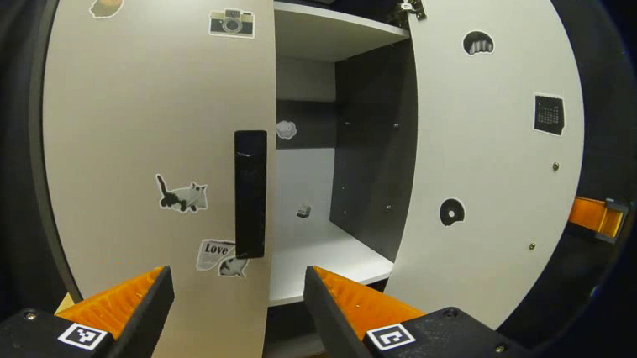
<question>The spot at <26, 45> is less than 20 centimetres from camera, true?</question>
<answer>no</answer>
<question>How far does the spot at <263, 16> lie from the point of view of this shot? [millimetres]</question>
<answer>around 233 millimetres</answer>
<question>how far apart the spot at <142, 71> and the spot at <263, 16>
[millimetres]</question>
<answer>around 144 millimetres</answer>
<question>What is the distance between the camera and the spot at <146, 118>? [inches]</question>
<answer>around 8.1 inches</answer>
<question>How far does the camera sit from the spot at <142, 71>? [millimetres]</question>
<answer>around 191 millimetres</answer>
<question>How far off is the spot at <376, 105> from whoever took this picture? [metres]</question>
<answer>around 0.486 metres</answer>
